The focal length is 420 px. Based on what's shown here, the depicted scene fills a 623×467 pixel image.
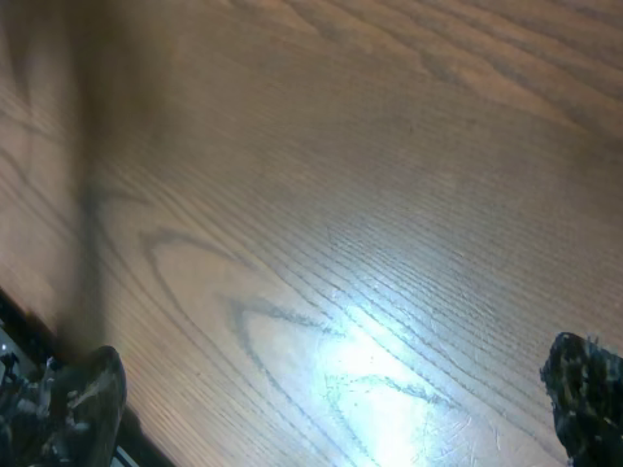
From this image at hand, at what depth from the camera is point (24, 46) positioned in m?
0.471

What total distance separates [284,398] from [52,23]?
1.469 ft

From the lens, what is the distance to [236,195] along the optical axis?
34.1 centimetres

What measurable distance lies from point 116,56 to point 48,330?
0.974ft

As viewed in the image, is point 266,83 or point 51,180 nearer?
point 266,83

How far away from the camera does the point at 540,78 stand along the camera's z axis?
0.238 metres

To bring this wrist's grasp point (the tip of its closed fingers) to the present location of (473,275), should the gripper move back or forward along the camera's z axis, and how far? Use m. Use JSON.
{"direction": "forward", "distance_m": 0.163}

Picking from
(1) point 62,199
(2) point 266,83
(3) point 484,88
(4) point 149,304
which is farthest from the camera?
(1) point 62,199

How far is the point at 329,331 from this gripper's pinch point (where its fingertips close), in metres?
0.214

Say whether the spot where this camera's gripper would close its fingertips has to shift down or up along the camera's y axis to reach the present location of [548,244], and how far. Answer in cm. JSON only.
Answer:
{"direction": "up", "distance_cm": 2.8}

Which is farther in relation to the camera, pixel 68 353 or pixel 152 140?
pixel 68 353

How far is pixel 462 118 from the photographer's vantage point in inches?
10.20

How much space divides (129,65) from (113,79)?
24mm

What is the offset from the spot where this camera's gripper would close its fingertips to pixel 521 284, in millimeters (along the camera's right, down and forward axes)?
(122, -4, 151)

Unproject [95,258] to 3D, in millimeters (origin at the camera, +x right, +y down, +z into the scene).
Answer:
(-214, 25, 423)

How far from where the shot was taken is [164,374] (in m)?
0.382

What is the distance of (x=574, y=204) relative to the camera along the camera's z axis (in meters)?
0.232

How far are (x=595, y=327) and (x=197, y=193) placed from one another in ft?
0.979

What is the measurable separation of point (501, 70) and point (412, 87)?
5.4 centimetres

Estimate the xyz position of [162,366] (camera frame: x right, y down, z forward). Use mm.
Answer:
(-134, 120, 383)

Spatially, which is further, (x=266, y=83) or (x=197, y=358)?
(x=197, y=358)

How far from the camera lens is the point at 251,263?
33.5 cm

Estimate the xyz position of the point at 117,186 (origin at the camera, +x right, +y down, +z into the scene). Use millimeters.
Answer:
(-185, -45, 406)

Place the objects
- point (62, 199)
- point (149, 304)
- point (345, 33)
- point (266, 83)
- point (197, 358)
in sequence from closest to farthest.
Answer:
point (345, 33)
point (266, 83)
point (197, 358)
point (149, 304)
point (62, 199)

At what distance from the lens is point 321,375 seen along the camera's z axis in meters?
0.309

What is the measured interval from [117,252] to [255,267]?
0.525 feet

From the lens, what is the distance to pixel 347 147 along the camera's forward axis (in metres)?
0.296
